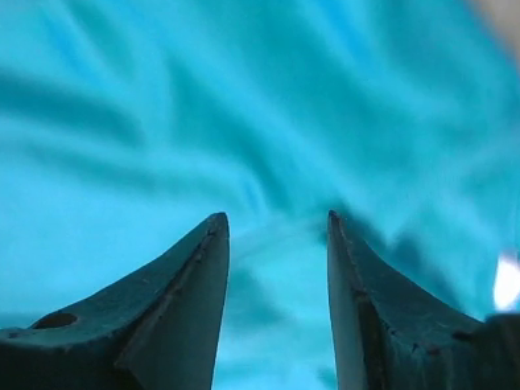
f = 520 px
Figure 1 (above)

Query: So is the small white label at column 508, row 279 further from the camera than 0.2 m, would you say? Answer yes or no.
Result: yes
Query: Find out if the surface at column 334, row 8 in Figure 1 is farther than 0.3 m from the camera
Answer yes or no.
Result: no
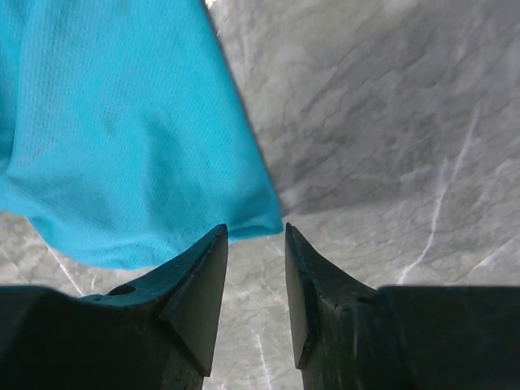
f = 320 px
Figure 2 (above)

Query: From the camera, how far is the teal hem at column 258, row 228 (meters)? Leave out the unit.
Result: 0.162
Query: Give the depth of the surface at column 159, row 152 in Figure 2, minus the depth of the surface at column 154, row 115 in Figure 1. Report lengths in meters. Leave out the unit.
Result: -0.092
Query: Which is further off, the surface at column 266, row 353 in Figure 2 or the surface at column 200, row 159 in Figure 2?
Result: surface at column 266, row 353 in Figure 2
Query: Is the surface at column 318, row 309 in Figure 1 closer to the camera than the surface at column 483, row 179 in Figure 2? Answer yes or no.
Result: no
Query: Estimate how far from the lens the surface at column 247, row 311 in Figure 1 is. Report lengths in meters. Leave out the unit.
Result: 0.326
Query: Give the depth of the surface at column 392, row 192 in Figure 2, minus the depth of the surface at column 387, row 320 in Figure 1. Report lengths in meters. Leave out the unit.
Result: 0.070
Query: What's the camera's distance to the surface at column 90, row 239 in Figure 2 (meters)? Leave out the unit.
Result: 0.161
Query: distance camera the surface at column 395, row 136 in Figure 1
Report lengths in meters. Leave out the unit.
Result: 0.226
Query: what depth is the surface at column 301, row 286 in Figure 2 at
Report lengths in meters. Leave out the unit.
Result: 0.082
